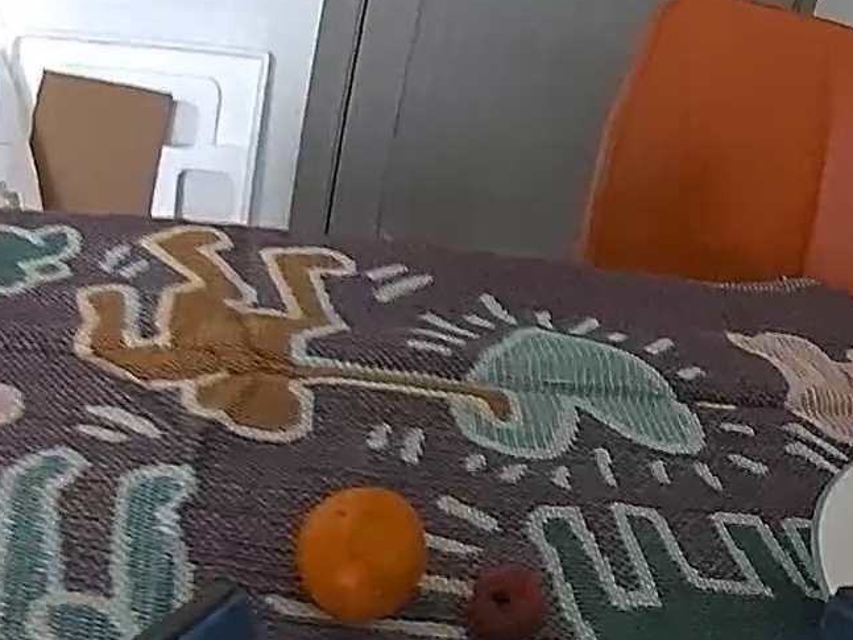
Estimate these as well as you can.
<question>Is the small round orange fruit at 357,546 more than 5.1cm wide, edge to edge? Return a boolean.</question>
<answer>False</answer>
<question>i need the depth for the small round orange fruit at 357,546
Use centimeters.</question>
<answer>28.7cm.</answer>
